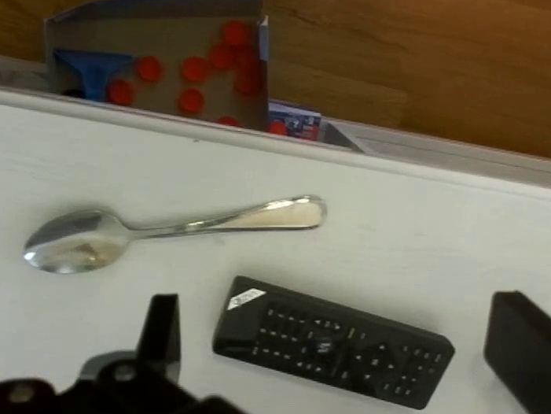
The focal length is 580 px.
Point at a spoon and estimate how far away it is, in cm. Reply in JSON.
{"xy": [77, 242], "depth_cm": 36.3}
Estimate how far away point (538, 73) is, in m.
1.041
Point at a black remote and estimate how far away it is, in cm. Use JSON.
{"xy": [336, 341], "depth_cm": 39.0}
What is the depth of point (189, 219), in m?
0.382
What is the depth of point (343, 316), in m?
0.384
